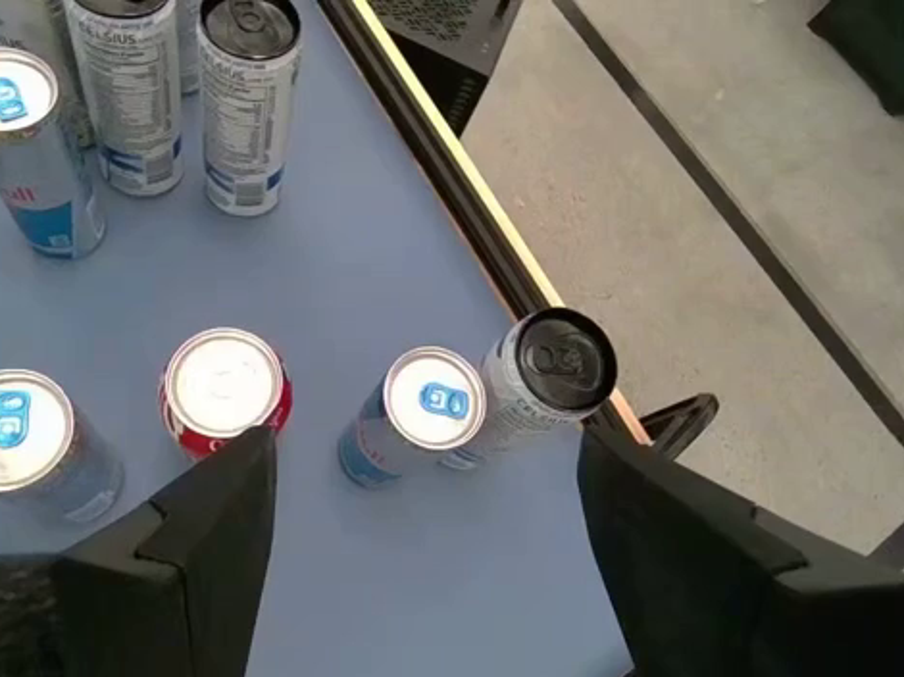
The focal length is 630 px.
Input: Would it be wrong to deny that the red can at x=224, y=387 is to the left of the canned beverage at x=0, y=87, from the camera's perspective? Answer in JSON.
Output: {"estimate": "no"}
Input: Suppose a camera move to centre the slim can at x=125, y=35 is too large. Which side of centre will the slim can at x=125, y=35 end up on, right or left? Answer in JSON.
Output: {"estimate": "right"}
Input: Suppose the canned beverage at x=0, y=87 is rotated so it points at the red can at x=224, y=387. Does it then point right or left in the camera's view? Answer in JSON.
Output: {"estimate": "right"}
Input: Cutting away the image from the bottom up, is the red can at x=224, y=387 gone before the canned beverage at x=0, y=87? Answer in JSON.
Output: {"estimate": "yes"}
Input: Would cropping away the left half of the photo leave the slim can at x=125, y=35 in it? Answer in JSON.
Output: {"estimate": "no"}
